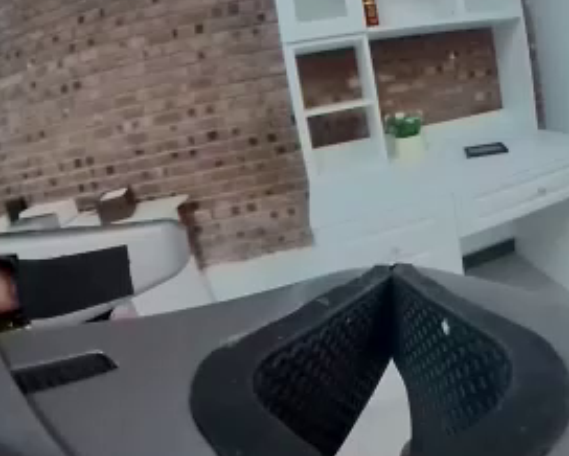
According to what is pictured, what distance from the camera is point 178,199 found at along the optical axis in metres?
1.487

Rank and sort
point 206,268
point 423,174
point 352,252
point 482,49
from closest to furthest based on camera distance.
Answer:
point 352,252, point 423,174, point 482,49, point 206,268

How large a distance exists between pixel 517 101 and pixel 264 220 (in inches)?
51.15

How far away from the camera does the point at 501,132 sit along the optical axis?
1.077 meters

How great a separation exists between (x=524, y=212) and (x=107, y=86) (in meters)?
1.744

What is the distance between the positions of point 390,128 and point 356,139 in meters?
0.208

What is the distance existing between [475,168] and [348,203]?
420mm

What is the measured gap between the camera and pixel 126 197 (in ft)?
4.640

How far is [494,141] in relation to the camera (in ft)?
3.323

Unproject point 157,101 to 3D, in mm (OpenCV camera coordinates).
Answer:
(-586, -516, 1361)

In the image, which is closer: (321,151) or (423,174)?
(423,174)

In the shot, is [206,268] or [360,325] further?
[206,268]

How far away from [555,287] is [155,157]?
6.282ft

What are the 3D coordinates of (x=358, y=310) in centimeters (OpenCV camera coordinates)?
(2.1, 2.5, 9.6)

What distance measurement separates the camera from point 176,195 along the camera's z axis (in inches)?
60.16

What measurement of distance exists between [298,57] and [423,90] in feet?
1.981

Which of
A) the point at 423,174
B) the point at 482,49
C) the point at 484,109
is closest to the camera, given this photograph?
the point at 423,174

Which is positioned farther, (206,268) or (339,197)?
(206,268)

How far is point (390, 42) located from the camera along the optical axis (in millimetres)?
1166

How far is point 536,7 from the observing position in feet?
2.942

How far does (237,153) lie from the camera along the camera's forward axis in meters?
1.423

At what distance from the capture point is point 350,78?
1.251 m

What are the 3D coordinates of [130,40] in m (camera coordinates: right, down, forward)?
(-0.739, -0.756, 1.263)
